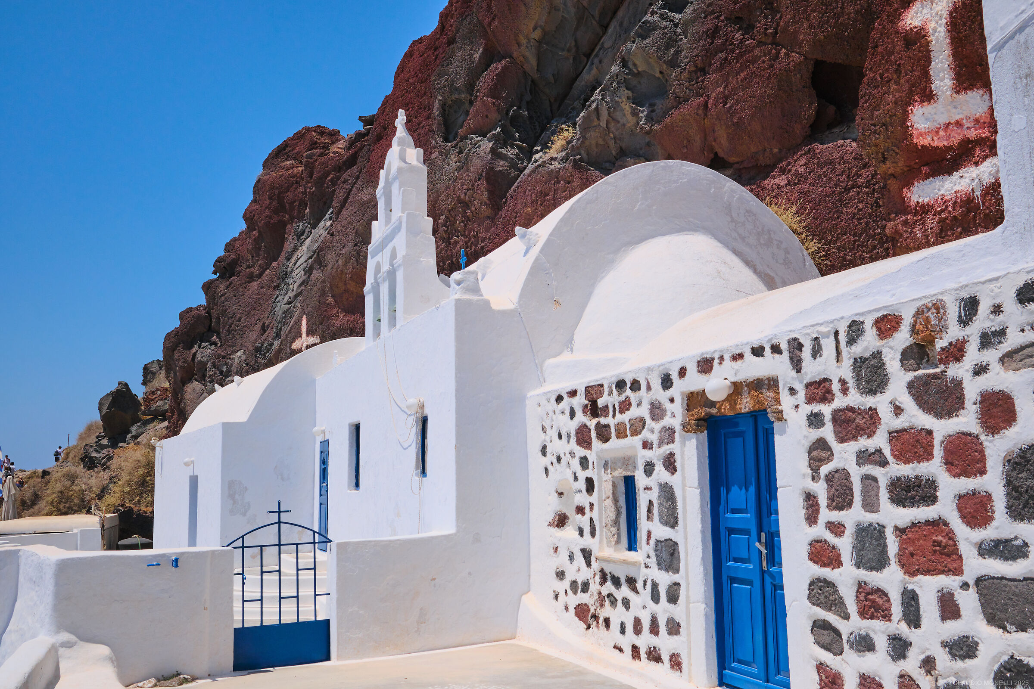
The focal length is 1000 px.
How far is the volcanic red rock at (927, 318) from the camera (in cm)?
530.1
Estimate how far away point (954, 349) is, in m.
5.100
